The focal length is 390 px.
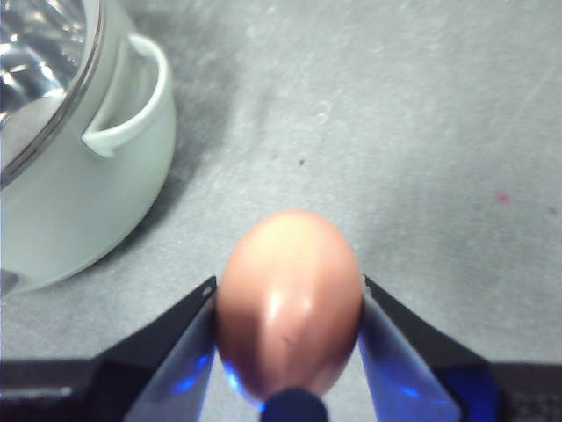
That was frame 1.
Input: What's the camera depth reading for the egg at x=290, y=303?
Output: Somewhere near 10 centimetres.
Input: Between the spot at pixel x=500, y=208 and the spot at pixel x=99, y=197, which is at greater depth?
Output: The spot at pixel x=500, y=208, it's more distant.
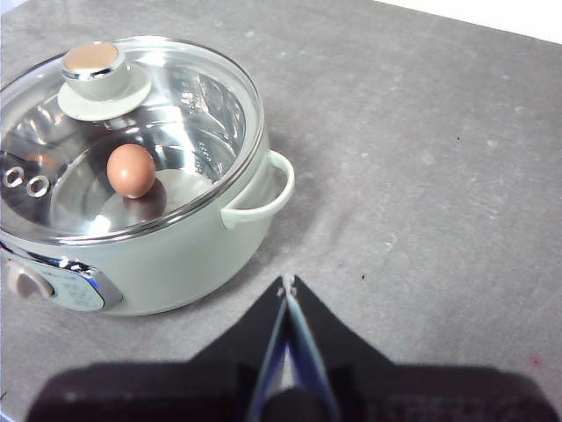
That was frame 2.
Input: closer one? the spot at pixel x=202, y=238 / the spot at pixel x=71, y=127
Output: The spot at pixel x=202, y=238 is nearer.
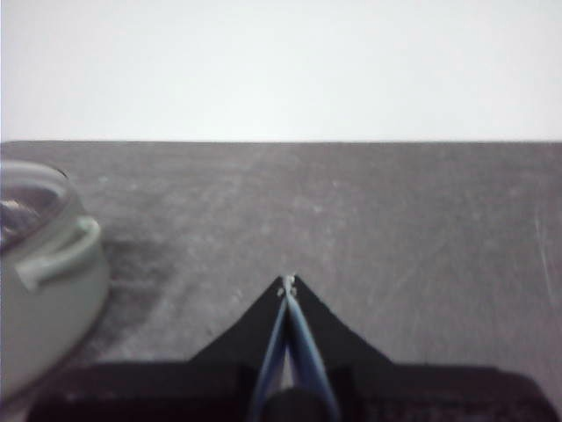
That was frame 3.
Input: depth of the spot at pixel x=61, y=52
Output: Looks like 83 centimetres.
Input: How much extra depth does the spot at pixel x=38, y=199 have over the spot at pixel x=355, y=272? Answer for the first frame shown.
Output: 10 centimetres more distance.
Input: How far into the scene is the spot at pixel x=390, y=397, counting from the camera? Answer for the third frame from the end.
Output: Around 11 centimetres.
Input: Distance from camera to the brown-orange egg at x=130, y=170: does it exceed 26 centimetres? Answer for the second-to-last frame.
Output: yes
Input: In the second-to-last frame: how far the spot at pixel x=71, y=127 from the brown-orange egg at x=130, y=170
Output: Close to 9 centimetres.
